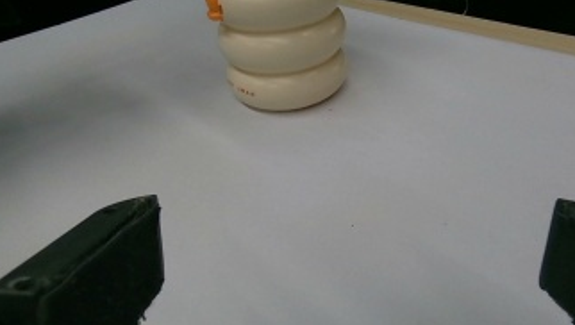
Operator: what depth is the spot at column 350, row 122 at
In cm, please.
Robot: 29.8
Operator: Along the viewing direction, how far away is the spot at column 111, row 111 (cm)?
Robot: 35.9
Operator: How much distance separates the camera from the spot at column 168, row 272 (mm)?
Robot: 211
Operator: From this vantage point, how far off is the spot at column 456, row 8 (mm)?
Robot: 1616
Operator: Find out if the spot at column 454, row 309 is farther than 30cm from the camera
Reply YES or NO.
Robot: NO.
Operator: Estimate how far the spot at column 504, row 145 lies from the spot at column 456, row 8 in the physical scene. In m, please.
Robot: 1.609
